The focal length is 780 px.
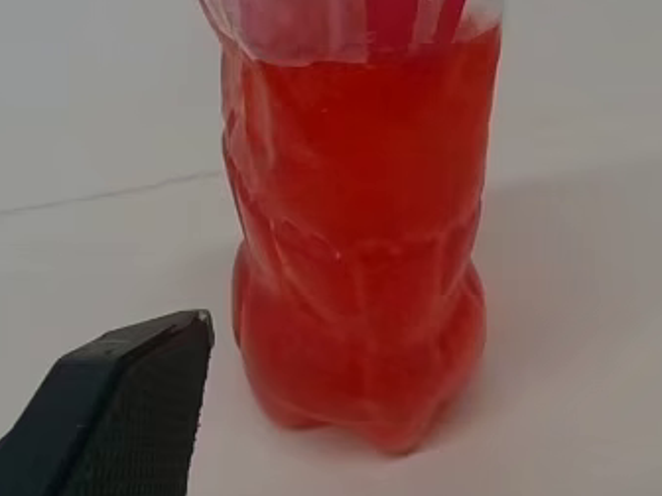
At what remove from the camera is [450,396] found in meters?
0.173

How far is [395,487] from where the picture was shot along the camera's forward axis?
0.170 m

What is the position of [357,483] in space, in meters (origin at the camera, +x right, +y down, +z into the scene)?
(0.006, 0.053, 0.171)

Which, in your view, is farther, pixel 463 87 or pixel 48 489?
pixel 463 87

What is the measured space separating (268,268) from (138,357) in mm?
70

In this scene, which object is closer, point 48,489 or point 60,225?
point 48,489

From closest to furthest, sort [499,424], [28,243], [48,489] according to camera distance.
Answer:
1. [48,489]
2. [499,424]
3. [28,243]

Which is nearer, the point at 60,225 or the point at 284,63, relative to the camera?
the point at 284,63

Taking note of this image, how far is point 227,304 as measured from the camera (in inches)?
8.56

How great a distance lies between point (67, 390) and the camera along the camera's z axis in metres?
0.075

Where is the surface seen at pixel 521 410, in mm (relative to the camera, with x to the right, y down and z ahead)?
(45, 39, 180)

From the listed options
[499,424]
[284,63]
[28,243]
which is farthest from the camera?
[28,243]

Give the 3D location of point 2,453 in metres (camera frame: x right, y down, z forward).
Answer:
(-0.028, 0.018, 0.068)

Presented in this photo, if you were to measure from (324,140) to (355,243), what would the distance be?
0.021 metres

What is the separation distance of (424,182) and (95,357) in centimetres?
6.7

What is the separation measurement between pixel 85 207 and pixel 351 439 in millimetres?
129

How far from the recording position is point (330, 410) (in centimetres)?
16.5

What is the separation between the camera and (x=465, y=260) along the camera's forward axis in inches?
6.07

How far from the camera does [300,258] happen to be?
14.3 centimetres

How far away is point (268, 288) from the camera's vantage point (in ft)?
0.508

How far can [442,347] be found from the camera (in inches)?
6.36
